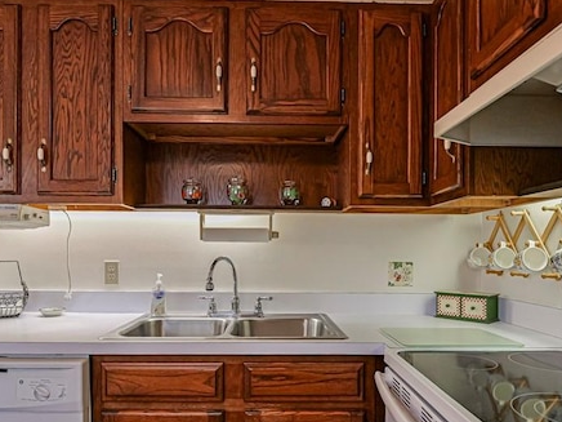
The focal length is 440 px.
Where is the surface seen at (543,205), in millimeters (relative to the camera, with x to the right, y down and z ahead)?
(968, -16, 1621)

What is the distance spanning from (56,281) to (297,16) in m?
1.58

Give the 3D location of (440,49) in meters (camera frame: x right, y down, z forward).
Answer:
(0.61, -0.62, 1.73)

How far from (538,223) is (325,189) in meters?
0.89

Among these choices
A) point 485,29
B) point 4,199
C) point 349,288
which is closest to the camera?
point 485,29

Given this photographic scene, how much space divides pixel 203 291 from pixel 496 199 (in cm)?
129

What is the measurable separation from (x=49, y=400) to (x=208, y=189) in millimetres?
1069

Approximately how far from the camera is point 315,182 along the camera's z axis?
2091 millimetres

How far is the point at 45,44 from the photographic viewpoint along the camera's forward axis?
1767mm

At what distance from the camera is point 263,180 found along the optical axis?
2.09 m

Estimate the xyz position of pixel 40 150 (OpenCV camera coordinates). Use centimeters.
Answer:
(-93, -23, 174)

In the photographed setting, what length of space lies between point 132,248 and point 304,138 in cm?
95

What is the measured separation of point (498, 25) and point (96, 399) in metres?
1.71

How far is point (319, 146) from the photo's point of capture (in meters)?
2.08

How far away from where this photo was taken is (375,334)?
1.60 metres

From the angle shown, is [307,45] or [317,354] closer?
[317,354]

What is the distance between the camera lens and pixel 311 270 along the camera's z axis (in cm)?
208

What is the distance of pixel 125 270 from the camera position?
6.76 feet

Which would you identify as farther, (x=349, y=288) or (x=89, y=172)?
(x=349, y=288)

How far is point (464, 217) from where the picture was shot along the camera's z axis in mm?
2128

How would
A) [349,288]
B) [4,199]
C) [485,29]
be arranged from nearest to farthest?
[485,29] → [4,199] → [349,288]

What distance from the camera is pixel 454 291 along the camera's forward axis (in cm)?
208
